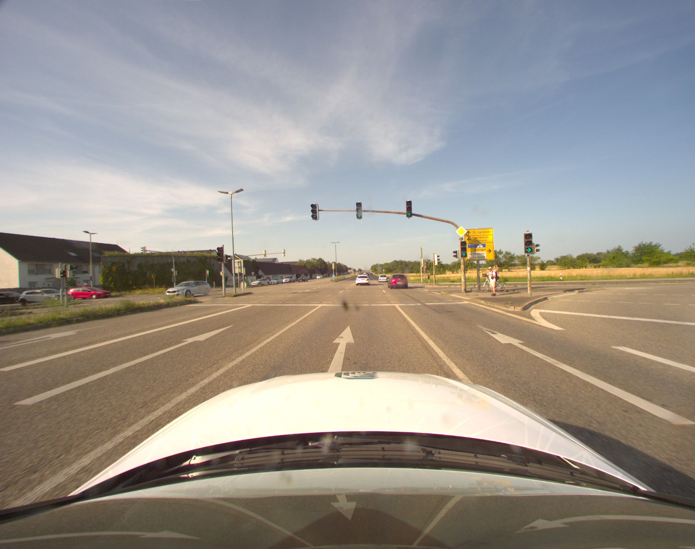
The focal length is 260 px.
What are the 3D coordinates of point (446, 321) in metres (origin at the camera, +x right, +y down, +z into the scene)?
(3.07, 1.55, 8.52)

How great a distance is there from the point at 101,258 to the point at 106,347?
6202 centimetres

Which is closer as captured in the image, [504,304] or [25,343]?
[25,343]

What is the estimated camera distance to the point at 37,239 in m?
44.1

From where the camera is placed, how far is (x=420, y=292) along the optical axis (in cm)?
2151

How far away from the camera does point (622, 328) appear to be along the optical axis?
699cm

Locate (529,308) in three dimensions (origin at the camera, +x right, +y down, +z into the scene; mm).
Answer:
(7449, 1459, 10906)

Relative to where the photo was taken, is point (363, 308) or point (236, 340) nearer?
point (236, 340)

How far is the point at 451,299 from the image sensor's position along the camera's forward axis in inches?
592

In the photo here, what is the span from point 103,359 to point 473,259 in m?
19.2

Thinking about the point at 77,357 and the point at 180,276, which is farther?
the point at 180,276

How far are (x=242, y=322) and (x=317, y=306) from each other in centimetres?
469

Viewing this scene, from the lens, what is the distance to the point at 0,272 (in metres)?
37.9

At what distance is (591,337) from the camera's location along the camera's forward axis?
6.10 m

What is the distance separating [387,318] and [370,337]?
9.29 feet

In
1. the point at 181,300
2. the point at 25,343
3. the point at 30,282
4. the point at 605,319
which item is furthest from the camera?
the point at 30,282

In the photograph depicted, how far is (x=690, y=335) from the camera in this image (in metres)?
6.22

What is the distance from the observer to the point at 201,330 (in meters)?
7.46

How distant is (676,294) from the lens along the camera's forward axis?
15.1m

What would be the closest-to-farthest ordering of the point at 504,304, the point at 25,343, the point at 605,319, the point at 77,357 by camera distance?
the point at 77,357, the point at 25,343, the point at 605,319, the point at 504,304

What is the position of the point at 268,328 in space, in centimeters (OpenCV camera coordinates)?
(-245, 161, 760)

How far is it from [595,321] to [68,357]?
1328 cm

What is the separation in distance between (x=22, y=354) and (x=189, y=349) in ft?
10.7
